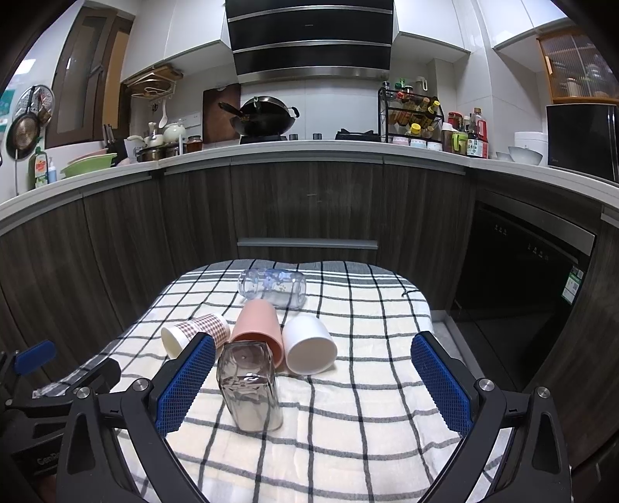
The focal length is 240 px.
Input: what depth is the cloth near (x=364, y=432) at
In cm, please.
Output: 21.5 cm
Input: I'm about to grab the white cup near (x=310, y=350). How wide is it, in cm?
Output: 6.2 cm
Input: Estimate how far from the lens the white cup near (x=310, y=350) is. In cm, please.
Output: 28.5 cm
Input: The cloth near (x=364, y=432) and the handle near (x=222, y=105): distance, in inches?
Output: 41.4 in
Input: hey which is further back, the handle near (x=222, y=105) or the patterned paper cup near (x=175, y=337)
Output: the handle
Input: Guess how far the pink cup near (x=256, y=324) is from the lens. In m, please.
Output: 0.294 m
